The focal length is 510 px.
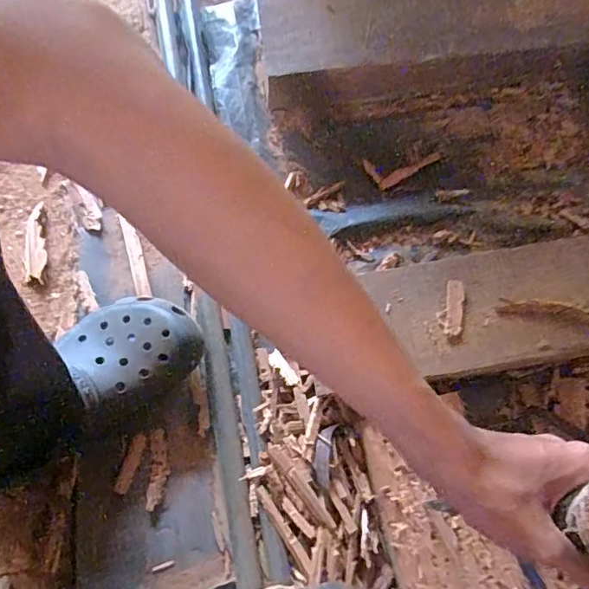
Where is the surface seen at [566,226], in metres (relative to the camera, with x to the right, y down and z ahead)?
(0.307, -0.076, 0.599)

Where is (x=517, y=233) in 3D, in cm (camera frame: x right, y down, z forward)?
(25.3, -6.9, 59.8)

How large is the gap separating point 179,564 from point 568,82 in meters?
0.69

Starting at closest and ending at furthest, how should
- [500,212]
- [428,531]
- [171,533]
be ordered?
[428,531] < [171,533] < [500,212]

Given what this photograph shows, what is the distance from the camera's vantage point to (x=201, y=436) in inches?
21.01

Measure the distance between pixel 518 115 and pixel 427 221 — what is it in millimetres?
174

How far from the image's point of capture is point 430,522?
18.23 inches

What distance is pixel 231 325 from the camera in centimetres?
57.1

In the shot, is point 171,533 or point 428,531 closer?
point 428,531

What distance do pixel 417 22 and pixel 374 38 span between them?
0.05 metres

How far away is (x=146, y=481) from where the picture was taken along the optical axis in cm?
52.2

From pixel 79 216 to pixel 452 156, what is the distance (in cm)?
45.8

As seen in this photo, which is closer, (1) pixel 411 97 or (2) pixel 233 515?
(2) pixel 233 515

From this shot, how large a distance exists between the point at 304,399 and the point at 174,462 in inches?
5.96

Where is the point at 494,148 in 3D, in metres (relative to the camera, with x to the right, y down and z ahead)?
(0.235, -0.172, 0.624)

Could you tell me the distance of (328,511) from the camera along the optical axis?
0.49 metres

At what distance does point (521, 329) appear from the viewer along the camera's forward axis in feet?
1.67

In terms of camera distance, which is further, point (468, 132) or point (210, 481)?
point (468, 132)

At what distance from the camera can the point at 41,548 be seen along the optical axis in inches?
20.07

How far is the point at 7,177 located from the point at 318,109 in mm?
410

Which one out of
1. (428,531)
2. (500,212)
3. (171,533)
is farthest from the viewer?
(500,212)

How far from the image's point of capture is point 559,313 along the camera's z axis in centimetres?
51.1

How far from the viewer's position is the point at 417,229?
60.4 centimetres
